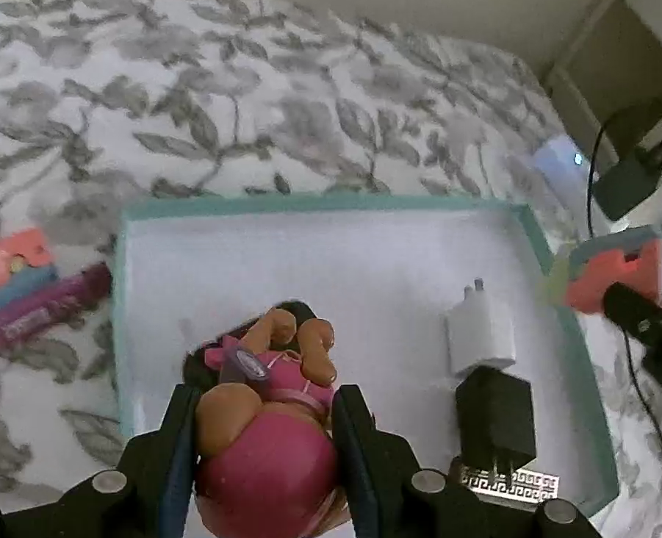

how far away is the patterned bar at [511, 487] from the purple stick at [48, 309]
28.4 centimetres

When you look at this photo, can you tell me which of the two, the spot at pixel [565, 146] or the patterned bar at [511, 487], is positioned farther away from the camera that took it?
The spot at pixel [565, 146]

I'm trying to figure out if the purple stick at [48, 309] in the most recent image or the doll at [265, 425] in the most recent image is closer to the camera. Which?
The doll

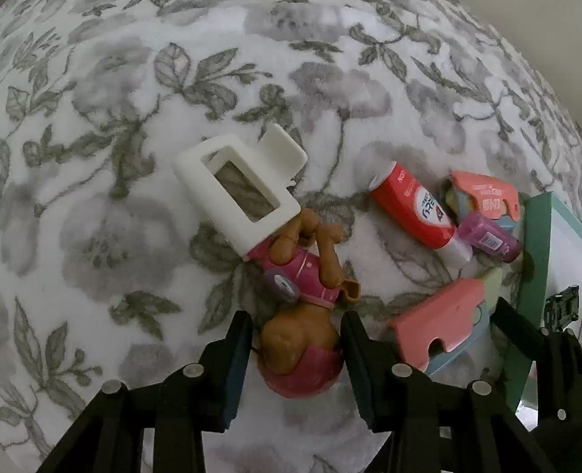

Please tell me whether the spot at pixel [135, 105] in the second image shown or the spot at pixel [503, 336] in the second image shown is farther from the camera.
The spot at pixel [503, 336] in the second image shown

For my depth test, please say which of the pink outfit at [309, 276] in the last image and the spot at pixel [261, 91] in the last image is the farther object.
The spot at pixel [261, 91] in the last image

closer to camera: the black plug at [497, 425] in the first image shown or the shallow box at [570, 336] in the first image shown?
The black plug

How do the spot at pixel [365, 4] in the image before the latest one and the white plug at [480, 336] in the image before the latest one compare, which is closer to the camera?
The white plug at [480, 336] in the image before the latest one

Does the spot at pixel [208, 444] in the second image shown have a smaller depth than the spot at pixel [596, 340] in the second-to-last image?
Yep

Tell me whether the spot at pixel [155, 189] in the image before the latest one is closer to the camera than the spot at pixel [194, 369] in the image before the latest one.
Nope

